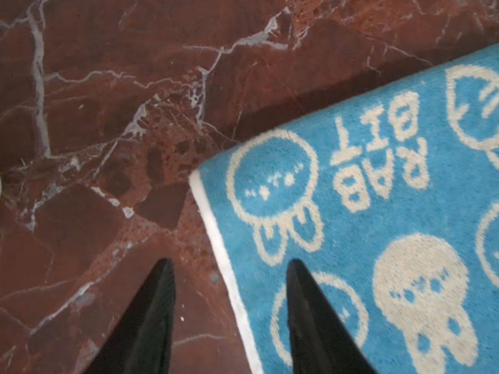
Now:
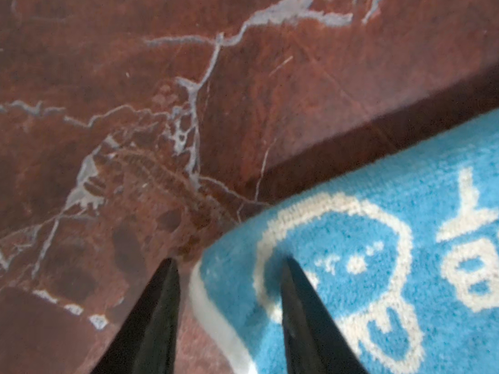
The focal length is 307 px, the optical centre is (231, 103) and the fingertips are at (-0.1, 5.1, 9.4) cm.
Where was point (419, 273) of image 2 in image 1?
[321, 185]
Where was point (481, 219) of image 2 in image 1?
[353, 153]
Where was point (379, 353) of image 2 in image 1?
[298, 238]
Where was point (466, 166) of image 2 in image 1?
[338, 115]
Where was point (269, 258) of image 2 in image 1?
[237, 167]
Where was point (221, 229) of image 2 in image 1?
[211, 154]
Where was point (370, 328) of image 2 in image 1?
[294, 221]
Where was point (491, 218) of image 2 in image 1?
[358, 153]
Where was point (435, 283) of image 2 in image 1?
[330, 192]
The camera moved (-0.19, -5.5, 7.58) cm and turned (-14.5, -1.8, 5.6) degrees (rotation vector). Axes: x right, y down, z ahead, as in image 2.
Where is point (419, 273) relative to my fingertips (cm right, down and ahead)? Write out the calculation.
In image 1: (321, 185)
Lens distortion: small
Corrected for the turn = (321, 185) rotated by (14.5, 1.8, -5.6) degrees = (332, 97)
Parallax in y = 97 - 273 = -176 px
Pixels from centre = 97 - 103 = -6 px
Depth = (focal length * move down - pixels from centre * move ahead) / parallax = (307 * (-5.5) - (-6) * 7.58) / (-176) = (-1688.5 - (-45.48)) / (-176) = -1643.02 / (-176) = 9.3 cm
Right of the camera ~ 5.7 cm
Down from the camera ~ 4.8 cm
From the fingertips = (right, down, depth) - fingertips = (5.7, 4.8, 9.3) - (-0.1, 5.1, 9.4) = (5.8, -0.3, -0.1) cm
Between the fingers? no
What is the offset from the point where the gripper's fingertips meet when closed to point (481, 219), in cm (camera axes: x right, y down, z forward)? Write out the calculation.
In image 1: (353, 153)
Lens distortion: small
Corrected for the turn = (353, 153) rotated by (14.5, 1.8, -5.6) degrees = (364, 62)
Parallax in y = 62 - 219 = -157 px
Pixels from centre = 62 - 103 = -41 px
Depth = (focal length * move down - pixels from centre * move ahead) / parallax = (307 * (-5.5) - (-41) * 7.58) / (-157) = (-1688.5 - (-310.78)) / (-157) = -1377.72 / (-157) = 8.8 cm
Right of the camera ~ 7.2 cm
Down from the camera ~ 3.1 cm
From the fingertips = (right, down, depth) - fingertips = (7.2, 3.1, 8.8) - (-0.1, 5.1, 9.4) = (7.3, -2.0, -0.6) cm
Between the fingers? no
